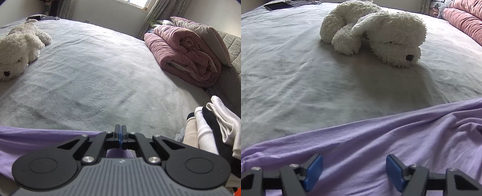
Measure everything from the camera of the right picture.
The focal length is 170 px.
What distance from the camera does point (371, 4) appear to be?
0.419 m

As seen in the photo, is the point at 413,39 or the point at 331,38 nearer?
the point at 413,39

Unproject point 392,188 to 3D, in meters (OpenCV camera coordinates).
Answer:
(0.029, 0.080, 0.141)

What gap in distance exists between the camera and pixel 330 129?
0.190m

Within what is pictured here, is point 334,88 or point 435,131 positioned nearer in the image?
point 435,131

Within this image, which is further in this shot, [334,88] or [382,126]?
[334,88]

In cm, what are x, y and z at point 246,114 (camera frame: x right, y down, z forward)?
(-15.3, 1.8, 19.7)

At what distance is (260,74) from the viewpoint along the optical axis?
279 mm

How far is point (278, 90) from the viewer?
9.67 inches

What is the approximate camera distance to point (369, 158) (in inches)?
6.54

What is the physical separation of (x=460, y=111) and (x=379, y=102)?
12.9 cm

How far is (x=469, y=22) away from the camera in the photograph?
85.0 centimetres

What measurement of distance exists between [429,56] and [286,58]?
36.0 cm

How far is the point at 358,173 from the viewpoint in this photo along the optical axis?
0.152m

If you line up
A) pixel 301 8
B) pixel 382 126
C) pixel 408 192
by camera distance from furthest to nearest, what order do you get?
pixel 301 8 > pixel 382 126 > pixel 408 192

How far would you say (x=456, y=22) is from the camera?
0.988m

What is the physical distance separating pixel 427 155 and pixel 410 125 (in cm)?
4.6

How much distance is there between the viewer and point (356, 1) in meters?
0.452

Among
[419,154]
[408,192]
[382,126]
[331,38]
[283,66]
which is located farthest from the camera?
[331,38]

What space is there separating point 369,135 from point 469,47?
0.737 metres

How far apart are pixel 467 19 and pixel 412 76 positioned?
35.88 inches

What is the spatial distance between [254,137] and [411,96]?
23.2 cm

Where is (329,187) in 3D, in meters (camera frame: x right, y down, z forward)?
(-0.028, 0.078, 0.137)
